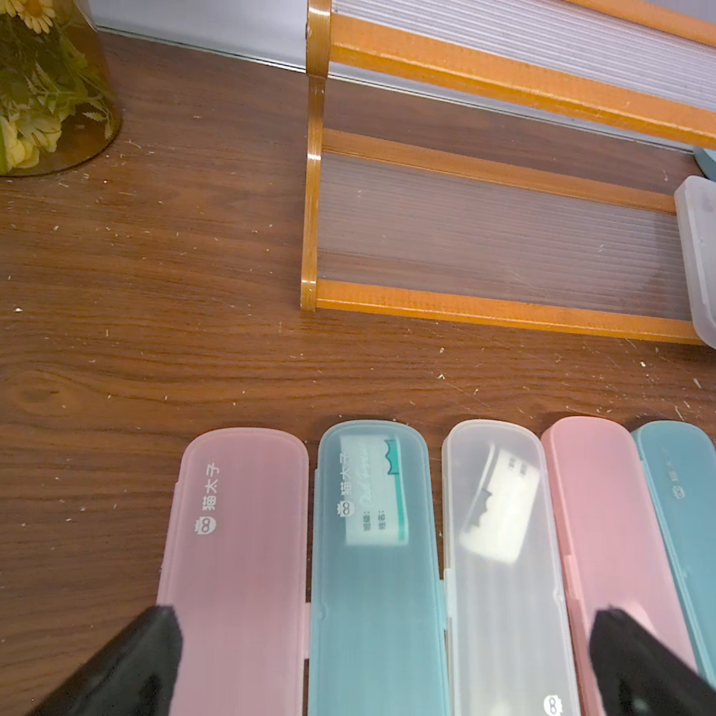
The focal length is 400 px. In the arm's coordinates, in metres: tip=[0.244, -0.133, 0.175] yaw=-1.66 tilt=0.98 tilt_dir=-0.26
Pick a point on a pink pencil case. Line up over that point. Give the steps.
Pink pencil case: pixel (231, 585)
Where the gripper would land: (330, 619)
Error right in the image: about -0.055 m
Error up in the image: about 0.015 m
Image right, in the arm's axes = (cos(yaw), sin(yaw)) = (cos(-1.66), sin(-1.66)) = (-0.089, -0.996)
Image up, in the arm's axes = (-sin(yaw), cos(yaw)) = (0.996, -0.089)
Move = error right * image right + error up * image up = -0.055 * (-0.089, -0.996) + 0.015 * (0.996, -0.089) = (0.020, 0.053) m
New position = tip + move = (0.244, -0.133) + (0.020, 0.053) = (0.264, -0.080) m
Distance to move = sqrt(0.020^2 + 0.053^2) = 0.057 m
Lined up to begin with (within 0.02 m)? 0.057 >= 0.02, so no
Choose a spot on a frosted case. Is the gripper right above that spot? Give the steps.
Frosted case: pixel (510, 639)
Where the gripper would land: (330, 619)
Error right in the image: about 0.106 m
Error up in the image: about -0.010 m
Image right, in the arm's axes = (cos(yaw), sin(yaw)) = (cos(-1.66), sin(-1.66)) = (-0.089, -0.996)
Image up, in the arm's axes = (-sin(yaw), cos(yaw)) = (0.996, -0.089)
Move = error right * image right + error up * image up = 0.106 * (-0.089, -0.996) + (-0.010) * (0.996, -0.089) = (-0.019, -0.105) m
New position = tip + move = (0.244, -0.133) + (-0.019, -0.105) = (0.225, -0.238) m
Distance to move = sqrt((-0.019)^2 + (-0.105)^2) = 0.107 m
Lined up (within 0.02 m)? 0.107 >= 0.02, so no
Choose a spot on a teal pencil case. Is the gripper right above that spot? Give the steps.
Teal pencil case: pixel (379, 669)
Where the gripper would land: (330, 619)
Error right in the image: about 0.027 m
Error up in the image: about -0.022 m
Image right, in the arm's axes = (cos(yaw), sin(yaw)) = (cos(-1.66), sin(-1.66)) = (-0.089, -0.996)
Image up, in the arm's axes = (-sin(yaw), cos(yaw)) = (0.996, -0.089)
Move = error right * image right + error up * image up = 0.027 * (-0.089, -0.996) + (-0.022) * (0.996, -0.089) = (-0.024, -0.025) m
New position = tip + move = (0.244, -0.133) + (-0.024, -0.025) = (0.220, -0.158) m
Distance to move = sqrt((-0.024)^2 + (-0.025)^2) = 0.035 m
Lined up (within 0.02 m)? 0.035 >= 0.02, so no
